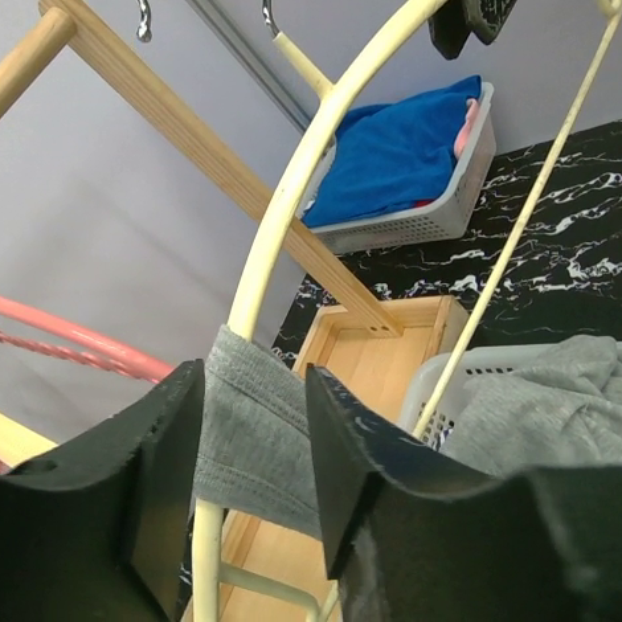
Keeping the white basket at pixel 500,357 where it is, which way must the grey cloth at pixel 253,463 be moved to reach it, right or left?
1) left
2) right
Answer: 2)
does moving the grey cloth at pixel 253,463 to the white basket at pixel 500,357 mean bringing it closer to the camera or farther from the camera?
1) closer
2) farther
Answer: 2)
